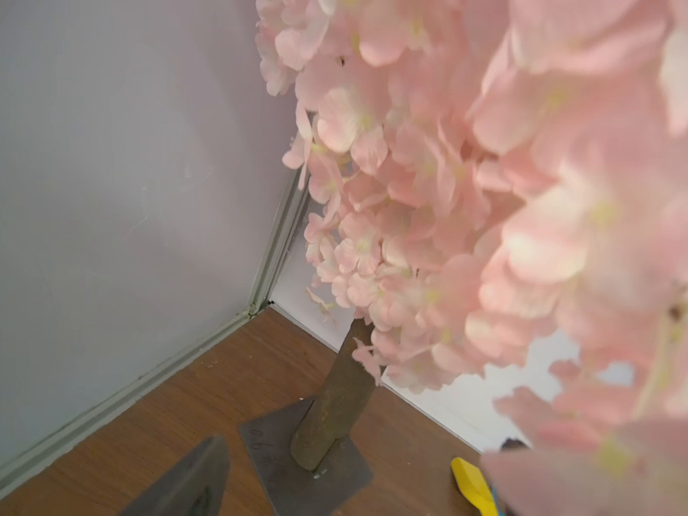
[request] Tell me the distance from the viewpoint to point (x=129, y=378). Answer in a sentence.
[reply] I'd estimate 36.8 centimeters.
[request] Point (x=264, y=197) or point (x=130, y=478), farther from camera? Answer in a sentence.
[reply] Point (x=264, y=197) is the more distant one.
[request] Report the depth value at point (x=58, y=333). Answer in a sentence.
[reply] It's 26.3 centimeters away.
[request] Give the depth of point (x=223, y=188) relative to the camera. Tell me briefly.
[reply] Somewhere near 38.0 centimeters.
[request] Given 30 centimeters, is point (x=271, y=349) nearer the camera than that? Return a boolean.
[reply] false
[request] If you measured straight from point (x=271, y=349) to point (x=58, y=333) with a ruler, what would you get? Tell me briefly.
[reply] Around 30.6 centimeters.
